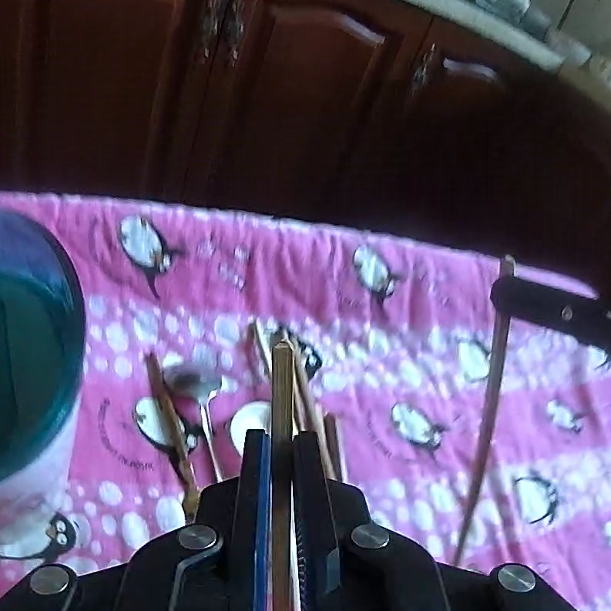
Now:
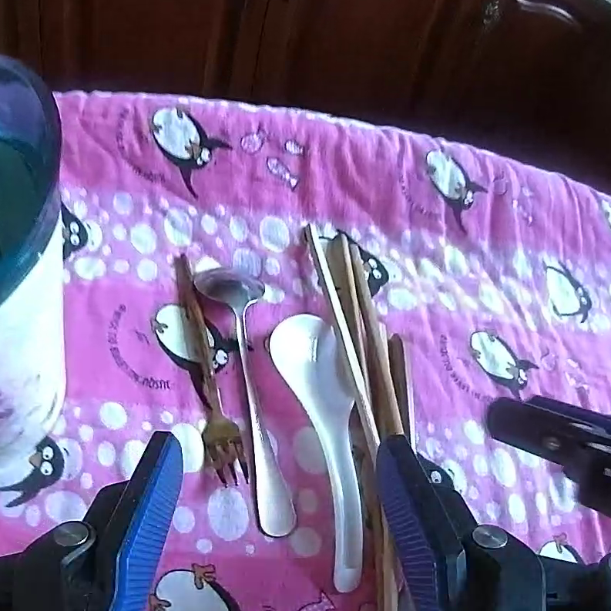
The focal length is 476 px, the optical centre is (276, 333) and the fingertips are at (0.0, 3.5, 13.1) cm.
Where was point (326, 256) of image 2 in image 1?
[269, 348]
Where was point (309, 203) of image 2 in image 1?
[254, 302]
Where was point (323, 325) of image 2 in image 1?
[271, 409]
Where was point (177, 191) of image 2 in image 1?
[143, 294]
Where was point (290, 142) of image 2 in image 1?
[238, 248]
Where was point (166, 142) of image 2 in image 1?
[132, 250]
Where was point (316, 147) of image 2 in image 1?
[260, 252]
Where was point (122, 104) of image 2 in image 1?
[91, 212]
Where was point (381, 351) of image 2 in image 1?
[318, 428]
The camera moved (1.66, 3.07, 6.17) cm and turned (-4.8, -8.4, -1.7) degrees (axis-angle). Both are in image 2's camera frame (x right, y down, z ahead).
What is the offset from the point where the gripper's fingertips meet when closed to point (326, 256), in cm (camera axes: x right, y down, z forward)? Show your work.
Same point in image 1: (269, 348)
Lens distortion: small
Corrected for the turn = (269, 348) rotated by (4.8, 8.4, 1.7) degrees = (339, 309)
Disparity in y = 309 − 256 = 53 px
Pixels from centre = 309 − 333 = -24 px
Depth = (focal length × move down − pixels from centre × move ahead) / disparity = (476 × 3.07 − (-24) × 6.17) / 53 = (1461.32 − (-148.08)) / 53 = 1609.4 / 53 = 30.4 cm
Right of the camera = (x − centre x) × depth / focal length = (326 − 276) × 30.4 / 476 = 3.2 cm
Down from the camera = (y − centre y) × depth / focal length = (256 − 333) × 30.4 / 476 = -4.9 cm
From the fingertips = (right, down, depth) − fingertips = (3.2, -4.9, 30.4) − (0.0, 3.5, 13.1) = (3.2, -8.4, 17.3) cm
Between the fingers? no
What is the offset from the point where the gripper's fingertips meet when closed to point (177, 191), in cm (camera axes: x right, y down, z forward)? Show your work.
Same point in image 1: (143, 294)
Lens distortion: too large to triangulate
Estimated depth ≈ 29.1 cm
Right of the camera ≈ -6.3 cm
Down from the camera ≈ -9.1 cm
From the fingertips = (right, down, depth) − fingertips = (-6.3, -9.1, 29.1) − (0.0, 3.5, 13.1) = (-6.3, -12.6, 16.0) cm
Between the fingers? no
